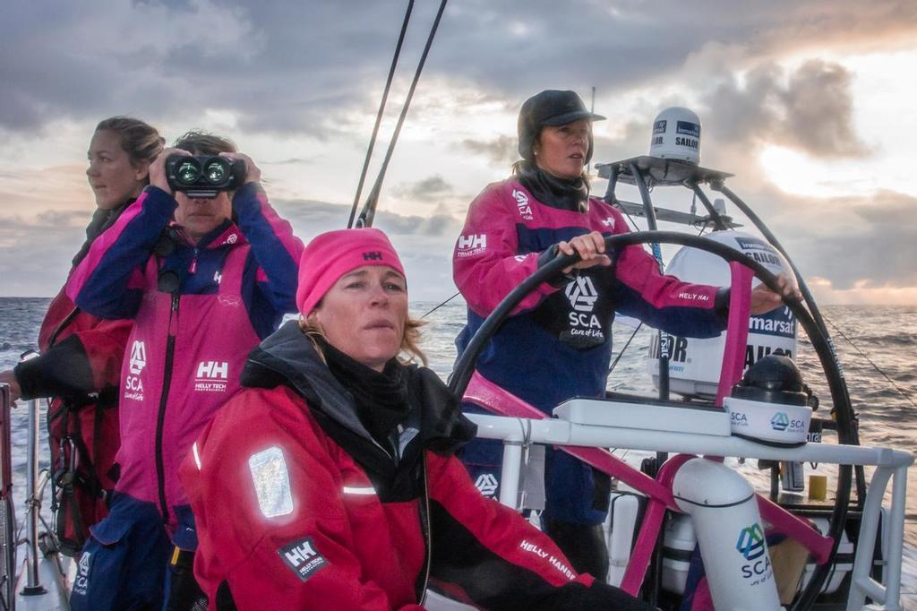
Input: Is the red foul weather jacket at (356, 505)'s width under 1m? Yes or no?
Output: Yes
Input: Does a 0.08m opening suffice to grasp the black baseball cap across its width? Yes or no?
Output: No
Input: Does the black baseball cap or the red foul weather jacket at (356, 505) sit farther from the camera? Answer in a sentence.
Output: In this photo, of the black baseball cap and the red foul weather jacket at (356, 505), the more distant one is the black baseball cap.
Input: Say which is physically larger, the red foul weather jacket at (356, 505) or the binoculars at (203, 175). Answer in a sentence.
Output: Measured along its longest side, the larger of the binoculars at (203, 175) and the red foul weather jacket at (356, 505) is the red foul weather jacket.
